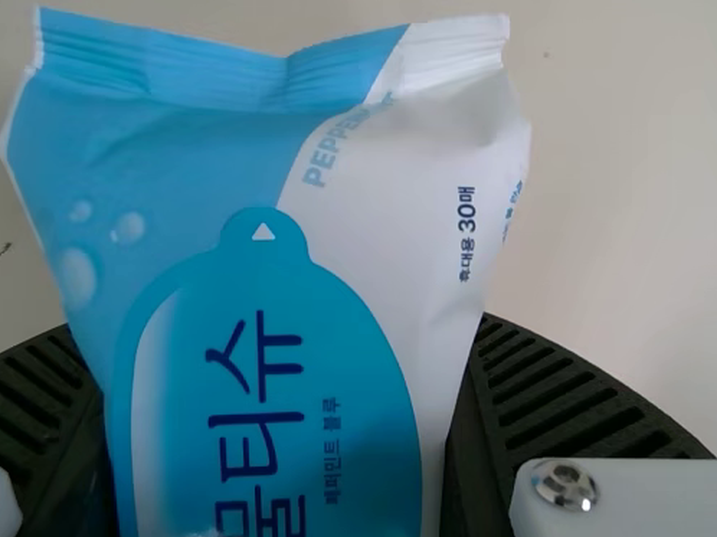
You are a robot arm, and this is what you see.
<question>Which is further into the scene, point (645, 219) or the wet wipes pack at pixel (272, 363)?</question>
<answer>Point (645, 219)</answer>
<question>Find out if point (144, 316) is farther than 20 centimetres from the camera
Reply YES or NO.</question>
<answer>NO</answer>
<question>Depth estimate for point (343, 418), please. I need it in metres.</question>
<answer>About 0.086 metres</answer>
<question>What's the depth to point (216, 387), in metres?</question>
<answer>About 0.082 metres</answer>
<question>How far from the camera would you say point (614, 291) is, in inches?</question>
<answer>About 7.4 inches</answer>
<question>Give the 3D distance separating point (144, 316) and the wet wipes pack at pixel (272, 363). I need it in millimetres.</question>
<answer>About 20 millimetres</answer>
